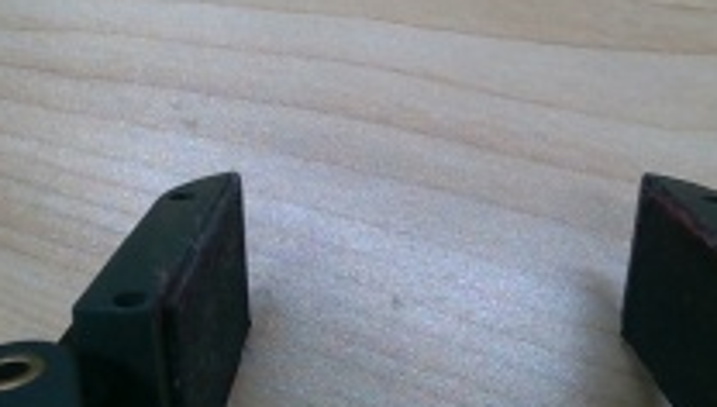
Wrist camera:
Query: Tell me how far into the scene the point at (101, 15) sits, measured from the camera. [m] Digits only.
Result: 0.136
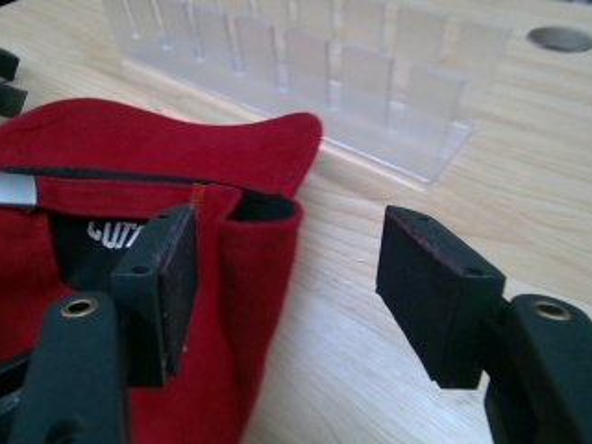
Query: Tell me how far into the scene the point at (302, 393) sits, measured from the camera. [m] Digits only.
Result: 0.160
